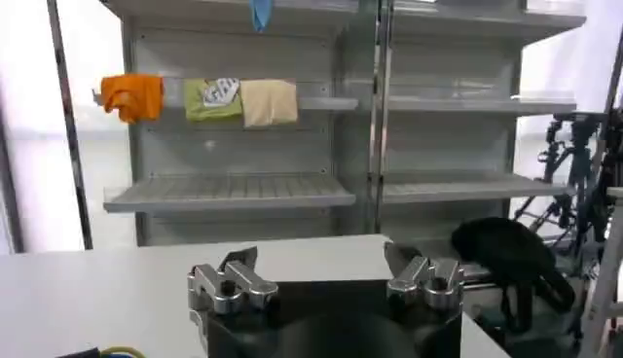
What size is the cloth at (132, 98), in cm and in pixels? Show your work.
Real size ≈ 18.4 cm
Opposite edges: (102, 98), (162, 98)
Size in pixels = 162 - 102 = 60 px
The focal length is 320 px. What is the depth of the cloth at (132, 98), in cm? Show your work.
Distance = focal length × real size / size in pixels = 320 × 18.4 / 60 = 98.1 cm
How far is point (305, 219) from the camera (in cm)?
159.0
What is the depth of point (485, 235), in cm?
142.0
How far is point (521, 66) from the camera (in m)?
1.73
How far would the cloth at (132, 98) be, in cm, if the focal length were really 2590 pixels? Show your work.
Distance = focal length × real size / size in pixels = 2590 × 18.4 / 60 = 794.3 cm
